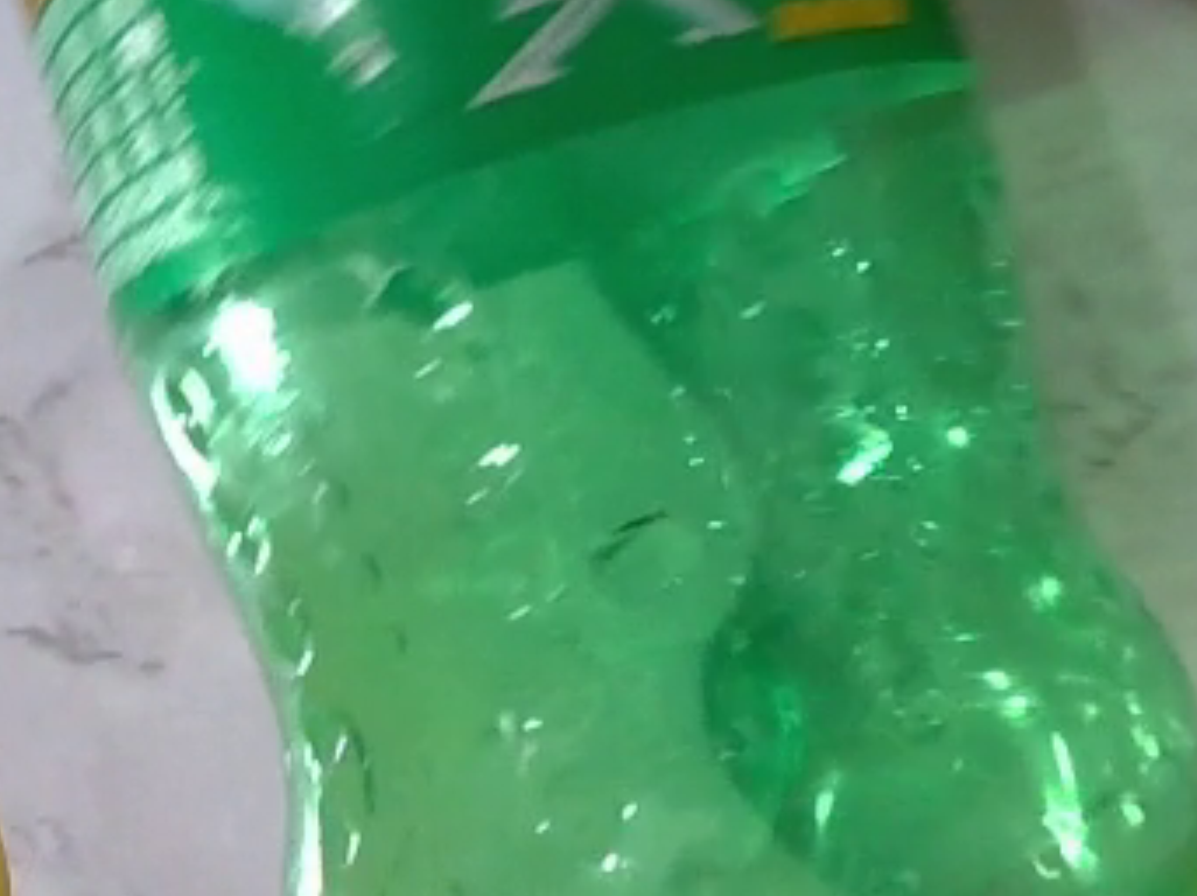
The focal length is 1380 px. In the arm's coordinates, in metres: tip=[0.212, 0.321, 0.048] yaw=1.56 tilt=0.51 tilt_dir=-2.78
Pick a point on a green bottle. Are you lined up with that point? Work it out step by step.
Green bottle: at (750, 778)
Going straight down, the gripper lands at: (592, 851)
Error right in the image ≈ 0.013 m
Error up in the image ≈ 0.010 m
Image right, in the arm's axes = (cos(yaw), sin(yaw)) = (cos(1.56), sin(1.56)) = (0.011, 1.000)
Image up, in the arm's axes = (-sin(yaw), cos(yaw)) = (-1.000, 0.011)
Move = error right · image right + error up · image up = 0.013 · (0.011, 1.000) + 0.010 · (-1.000, 0.011) = (-0.010, 0.013) m
Target = tip + move = (0.212, 0.321) + (-0.010, 0.013) = (0.202, 0.334) m
Distance to move = √((-0.010)² + 0.013²) = 0.016 m
Lined up (within 0.02 m)? 0.016 < 0.02, so yes
